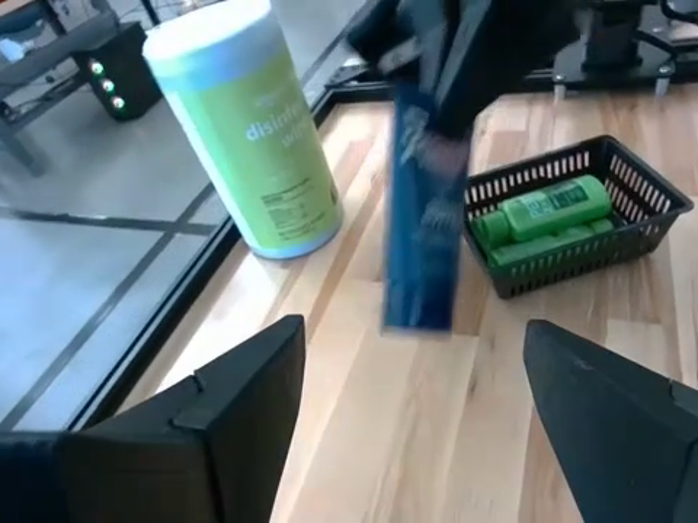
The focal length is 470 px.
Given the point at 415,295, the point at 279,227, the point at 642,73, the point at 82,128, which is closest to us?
the point at 415,295

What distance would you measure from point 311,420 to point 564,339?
11.05 inches

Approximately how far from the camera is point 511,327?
35.0 centimetres

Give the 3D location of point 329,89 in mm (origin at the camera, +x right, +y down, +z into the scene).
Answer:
(-28, -255, 702)

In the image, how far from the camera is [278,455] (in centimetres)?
8.6

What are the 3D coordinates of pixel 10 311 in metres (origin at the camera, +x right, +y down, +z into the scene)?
(-1.540, 0.229, 2.213)

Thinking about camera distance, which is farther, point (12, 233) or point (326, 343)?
point (12, 233)

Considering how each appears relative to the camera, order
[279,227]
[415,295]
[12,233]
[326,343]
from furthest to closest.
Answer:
[12,233], [279,227], [326,343], [415,295]

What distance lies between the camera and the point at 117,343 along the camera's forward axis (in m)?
1.85

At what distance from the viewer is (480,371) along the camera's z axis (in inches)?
13.03

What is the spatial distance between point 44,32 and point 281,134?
456.4cm

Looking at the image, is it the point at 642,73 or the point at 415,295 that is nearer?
the point at 415,295

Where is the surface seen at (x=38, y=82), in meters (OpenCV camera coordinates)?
(-2.439, -1.414, 3.819)

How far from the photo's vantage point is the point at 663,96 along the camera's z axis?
0.50 m

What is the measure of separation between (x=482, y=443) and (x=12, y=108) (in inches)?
175.96

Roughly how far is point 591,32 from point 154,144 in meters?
3.11

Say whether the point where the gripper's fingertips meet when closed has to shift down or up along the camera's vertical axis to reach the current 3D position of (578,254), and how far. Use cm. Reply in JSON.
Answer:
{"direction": "up", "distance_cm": 2.5}

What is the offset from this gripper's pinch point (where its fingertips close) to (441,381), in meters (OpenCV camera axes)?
(0.051, 0.066, 0.226)

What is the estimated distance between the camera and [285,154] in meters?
0.40

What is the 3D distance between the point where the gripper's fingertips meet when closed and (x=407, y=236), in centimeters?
8.7

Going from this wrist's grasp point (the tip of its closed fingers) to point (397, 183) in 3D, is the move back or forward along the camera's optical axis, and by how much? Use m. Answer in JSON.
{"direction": "forward", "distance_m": 0.081}

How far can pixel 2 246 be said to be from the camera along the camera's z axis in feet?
8.86

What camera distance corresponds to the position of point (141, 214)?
2535 millimetres

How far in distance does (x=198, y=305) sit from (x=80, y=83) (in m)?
4.04

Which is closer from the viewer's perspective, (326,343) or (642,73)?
(326,343)

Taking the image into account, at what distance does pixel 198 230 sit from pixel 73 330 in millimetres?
670

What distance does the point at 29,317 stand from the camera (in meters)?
2.15
